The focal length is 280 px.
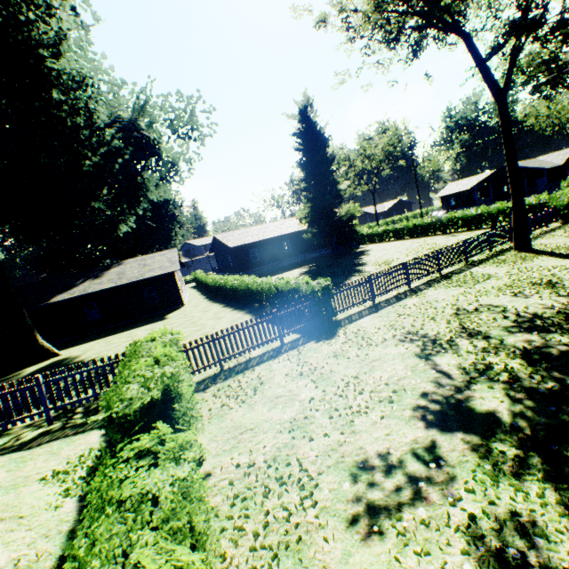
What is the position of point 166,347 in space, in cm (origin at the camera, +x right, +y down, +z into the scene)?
(-303, 161, 731)

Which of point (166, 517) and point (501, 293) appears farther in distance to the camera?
point (501, 293)

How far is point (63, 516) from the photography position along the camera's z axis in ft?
15.6

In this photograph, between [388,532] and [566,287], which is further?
[566,287]

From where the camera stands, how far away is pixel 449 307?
35.2 ft

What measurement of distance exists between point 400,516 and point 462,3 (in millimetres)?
24477

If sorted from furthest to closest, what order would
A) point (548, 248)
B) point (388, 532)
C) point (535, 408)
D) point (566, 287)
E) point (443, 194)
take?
point (443, 194) → point (548, 248) → point (566, 287) → point (535, 408) → point (388, 532)

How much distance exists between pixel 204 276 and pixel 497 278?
2944 centimetres

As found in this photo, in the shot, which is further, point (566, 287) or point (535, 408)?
point (566, 287)

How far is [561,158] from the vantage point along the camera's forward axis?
148 feet

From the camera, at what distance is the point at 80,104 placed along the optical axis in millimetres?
12789

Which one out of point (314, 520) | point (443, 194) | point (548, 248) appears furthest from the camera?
point (443, 194)

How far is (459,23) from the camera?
17703 mm

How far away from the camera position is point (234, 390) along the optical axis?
27.6 feet

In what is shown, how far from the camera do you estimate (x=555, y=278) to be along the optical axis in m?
10.9

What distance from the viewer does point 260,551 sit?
12.7 feet

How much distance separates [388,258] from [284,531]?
24.2 meters

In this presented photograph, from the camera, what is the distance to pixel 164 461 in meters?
3.46

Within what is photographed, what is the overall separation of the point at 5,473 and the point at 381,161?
66.0 m

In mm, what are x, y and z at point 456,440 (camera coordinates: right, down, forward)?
(2922, 2650, 4832)

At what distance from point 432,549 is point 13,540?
5.95m

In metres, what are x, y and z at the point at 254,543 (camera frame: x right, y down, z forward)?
(-0.42, 3.64, 3.99)

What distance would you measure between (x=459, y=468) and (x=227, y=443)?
441 cm
